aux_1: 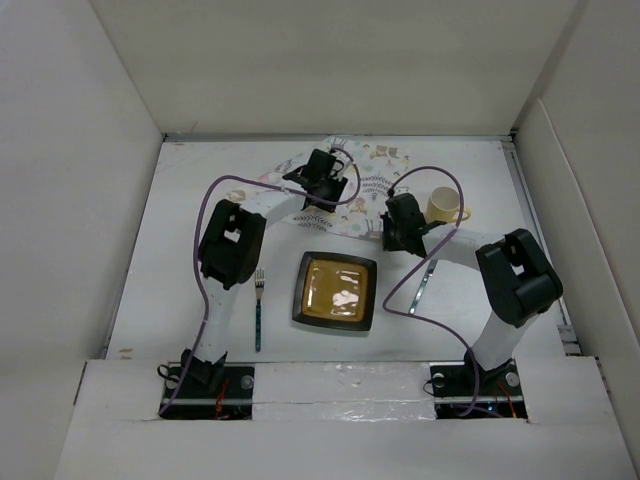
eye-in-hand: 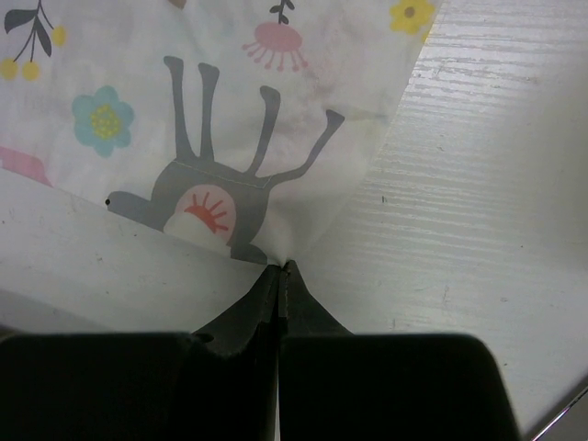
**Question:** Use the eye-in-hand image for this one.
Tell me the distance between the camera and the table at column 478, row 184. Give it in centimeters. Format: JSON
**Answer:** {"answer_cm": 13.5}

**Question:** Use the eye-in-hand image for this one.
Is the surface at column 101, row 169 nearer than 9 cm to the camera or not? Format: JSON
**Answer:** {"answer": false}

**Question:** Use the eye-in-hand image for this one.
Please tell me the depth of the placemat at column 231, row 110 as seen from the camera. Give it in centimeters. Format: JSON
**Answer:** {"answer_cm": 13.9}

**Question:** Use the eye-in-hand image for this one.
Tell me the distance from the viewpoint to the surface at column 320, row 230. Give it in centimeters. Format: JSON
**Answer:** {"answer_cm": 14.6}

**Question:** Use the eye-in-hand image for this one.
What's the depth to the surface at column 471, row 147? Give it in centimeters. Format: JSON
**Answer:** {"answer_cm": 13.3}

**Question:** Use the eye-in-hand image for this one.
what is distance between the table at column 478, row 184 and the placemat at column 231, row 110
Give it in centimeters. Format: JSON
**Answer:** {"answer_cm": 9.8}

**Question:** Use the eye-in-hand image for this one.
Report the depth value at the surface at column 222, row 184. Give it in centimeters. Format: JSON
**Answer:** {"answer_cm": 14.5}

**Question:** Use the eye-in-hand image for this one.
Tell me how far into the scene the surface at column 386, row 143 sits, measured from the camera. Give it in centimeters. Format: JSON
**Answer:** {"answer_cm": 13.6}

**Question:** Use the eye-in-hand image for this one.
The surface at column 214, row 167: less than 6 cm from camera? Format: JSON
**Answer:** {"answer": false}

